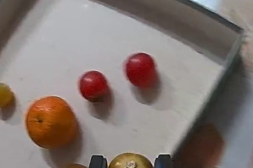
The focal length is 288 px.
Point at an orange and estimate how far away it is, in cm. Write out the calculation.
Position in the image: (50, 122)
Endpoints: (39, 98), (62, 148)
Apparent span = sqrt((62 - 39)**2 + (148 - 98)**2) = 55 px
True span ~ 3.8 cm
Depth = focal length * true span / apparent span = 288 * 3.8 / 55 = 19.9 cm
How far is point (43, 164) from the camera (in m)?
0.21
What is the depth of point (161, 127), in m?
0.19
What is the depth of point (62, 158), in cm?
20.8
